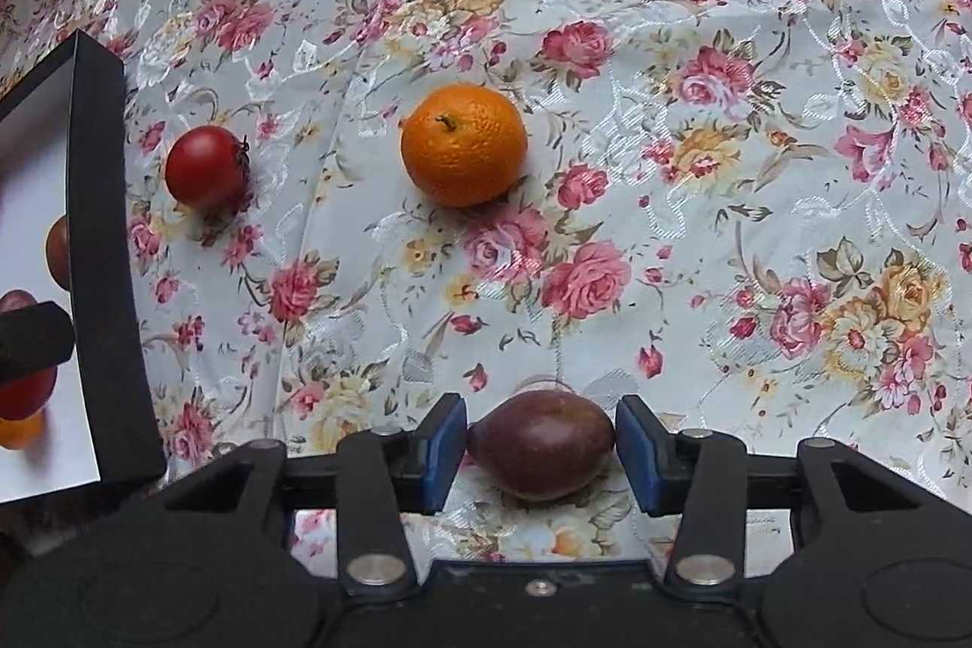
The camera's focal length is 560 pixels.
narrower than 19mm, the orange at column 464, row 143?
1. Yes
2. No
Answer:
2.
Estimate depth: the tomato at column 210, row 160.
1. 93mm
2. 179mm
Answer:
2.
